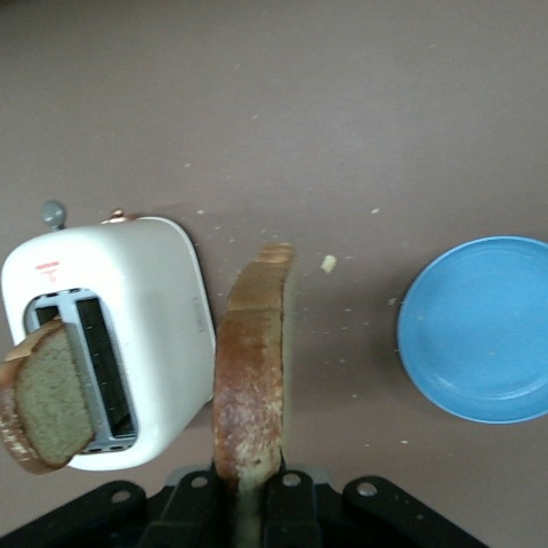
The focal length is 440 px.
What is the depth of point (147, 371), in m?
0.379
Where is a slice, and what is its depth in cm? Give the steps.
Location: (42, 422)
Edge pixels: (20, 343), (55, 468)
Span in pixels = sqrt((55 - 20)**2 + (468 - 343)**2) = 130 px
Actual span ~ 10.2 cm
Depth = focal length * actual span / span in pixels = 440 * 10.2 / 130 = 34.5 cm
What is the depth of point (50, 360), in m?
0.362
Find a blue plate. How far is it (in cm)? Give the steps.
Location: (501, 325)
Edge pixels: (502, 236), (502, 422)
Span in pixels = 422 - 236 = 186 px
Actual span ~ 19.8 cm
Depth = focal length * actual span / span in pixels = 440 * 19.8 / 186 = 46.8 cm
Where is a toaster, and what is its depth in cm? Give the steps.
Location: (121, 280)
Edge pixels: (87, 227), (145, 461)
Span in pixels = sqrt((145 - 87)**2 + (461 - 227)**2) = 241 px
Actual span ~ 21.2 cm
Depth = focal length * actual span / span in pixels = 440 * 21.2 / 241 = 38.7 cm
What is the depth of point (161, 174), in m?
0.509
